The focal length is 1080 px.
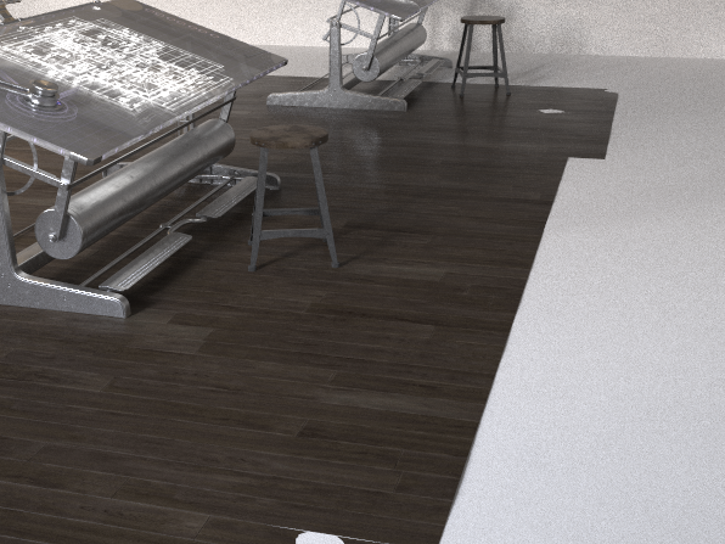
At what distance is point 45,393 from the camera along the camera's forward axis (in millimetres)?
3288

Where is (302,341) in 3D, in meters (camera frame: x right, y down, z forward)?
(-0.21, 0.24, 3.66)

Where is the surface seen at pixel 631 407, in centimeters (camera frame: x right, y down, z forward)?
(80, 40, 322)

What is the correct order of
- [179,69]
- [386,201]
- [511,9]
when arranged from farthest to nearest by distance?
[511,9] → [386,201] → [179,69]

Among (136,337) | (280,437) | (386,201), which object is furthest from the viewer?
(386,201)

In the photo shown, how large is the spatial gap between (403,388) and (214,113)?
4212 mm

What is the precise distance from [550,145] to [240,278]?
2.68 m

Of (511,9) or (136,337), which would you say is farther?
(511,9)

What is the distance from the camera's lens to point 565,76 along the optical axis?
8388 mm

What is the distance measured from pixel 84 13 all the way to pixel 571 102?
3655mm

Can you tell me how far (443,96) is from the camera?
7638 millimetres

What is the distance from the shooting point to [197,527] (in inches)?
103

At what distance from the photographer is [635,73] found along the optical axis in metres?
8.46

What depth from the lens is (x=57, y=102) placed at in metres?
3.84

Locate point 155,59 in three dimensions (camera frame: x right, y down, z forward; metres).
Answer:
(-0.91, -0.93, 4.68)

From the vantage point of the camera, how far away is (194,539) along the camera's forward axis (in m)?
2.57

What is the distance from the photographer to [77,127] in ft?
12.2

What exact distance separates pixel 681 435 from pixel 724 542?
52 cm

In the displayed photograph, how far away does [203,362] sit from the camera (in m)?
3.50

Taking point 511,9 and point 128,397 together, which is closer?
point 128,397

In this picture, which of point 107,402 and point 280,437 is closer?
point 280,437

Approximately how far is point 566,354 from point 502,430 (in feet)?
1.91

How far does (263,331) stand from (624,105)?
14.4 ft
